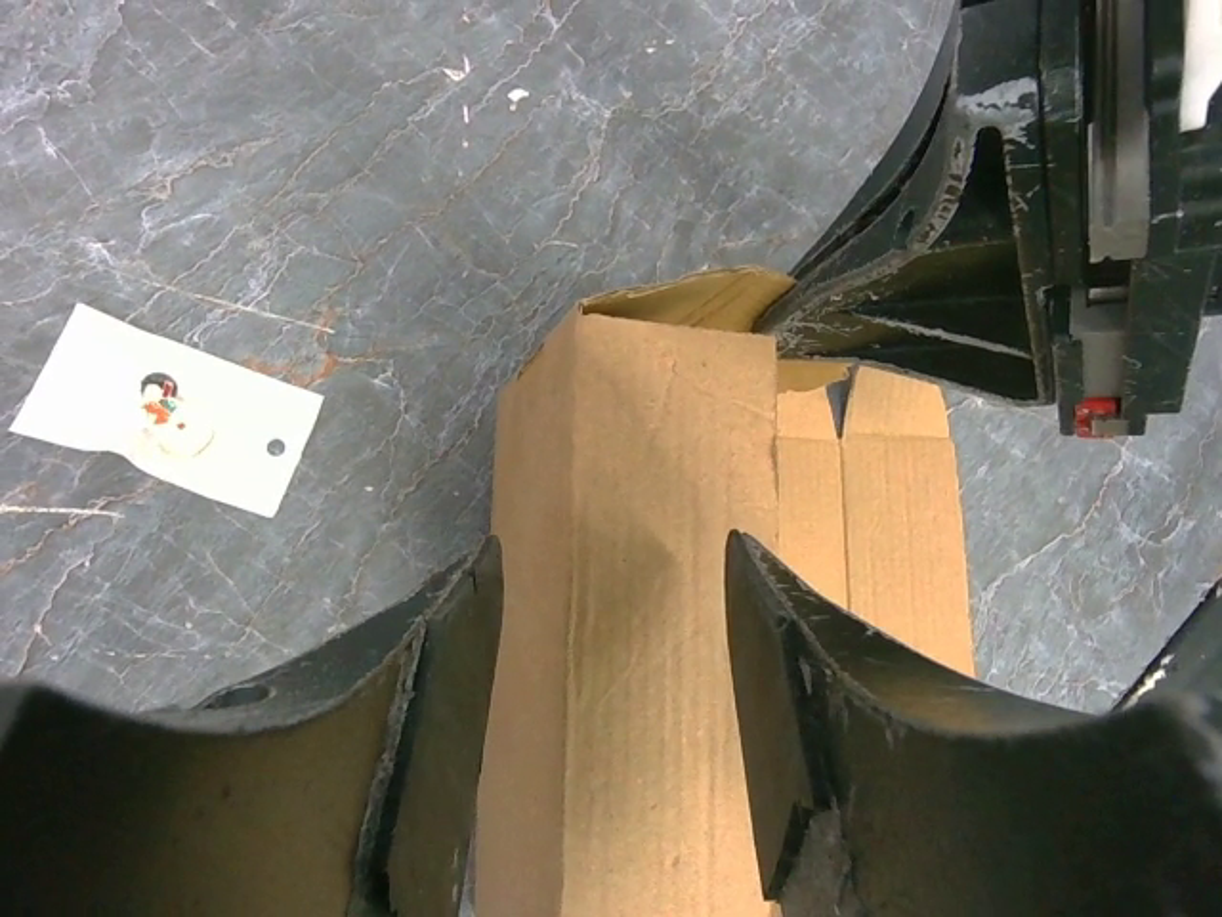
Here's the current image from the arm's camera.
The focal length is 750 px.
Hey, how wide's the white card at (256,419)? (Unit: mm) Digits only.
43
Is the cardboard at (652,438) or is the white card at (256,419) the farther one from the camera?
white card
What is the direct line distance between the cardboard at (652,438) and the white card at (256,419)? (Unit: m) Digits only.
0.151
